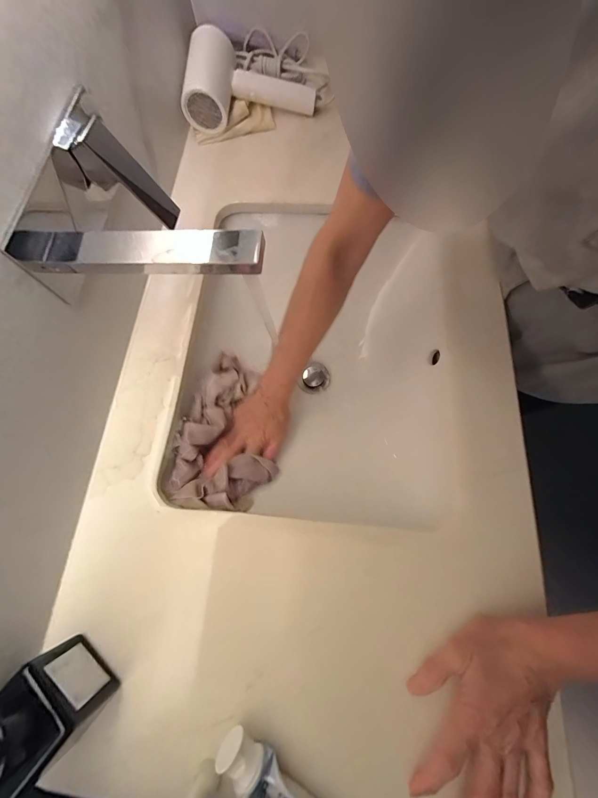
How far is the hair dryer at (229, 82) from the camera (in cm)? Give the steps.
Endpoints: (181, 94), (316, 94)
Actual span: about 22.3 cm
Span in pixels = 316 - 181 = 135 px
Focal length: about 310 px
Distance from the camera = focal length * actual span / span in pixels = 310 * 22.3 / 135 = 51.2 cm
